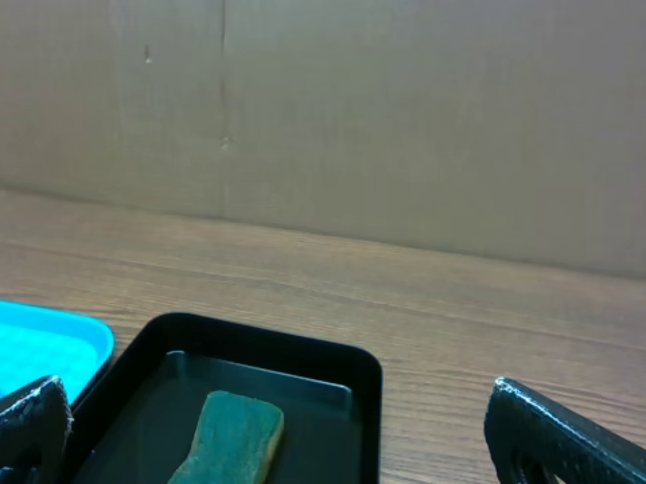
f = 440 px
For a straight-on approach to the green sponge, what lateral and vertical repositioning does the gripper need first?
left 0.022 m and down 0.152 m

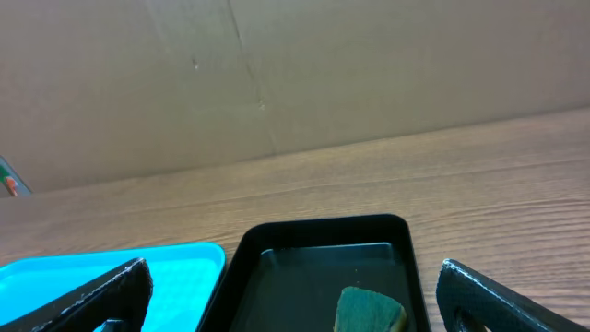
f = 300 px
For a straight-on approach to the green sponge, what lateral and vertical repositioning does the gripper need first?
right 0.063 m and down 0.140 m

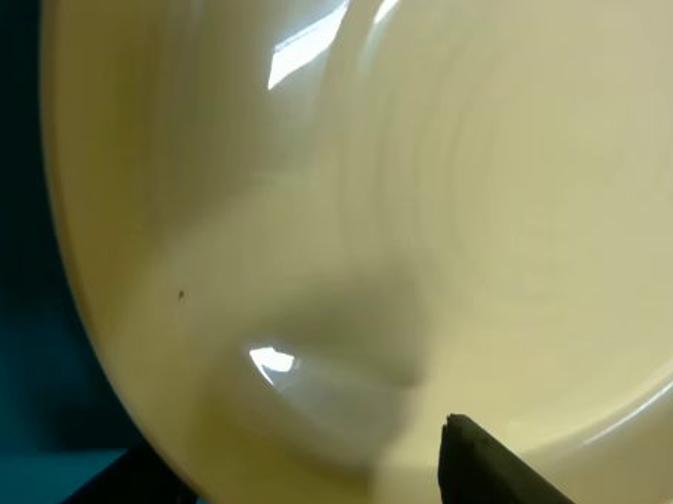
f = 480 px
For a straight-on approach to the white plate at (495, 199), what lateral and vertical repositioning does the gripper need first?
right 0.038 m and up 0.040 m

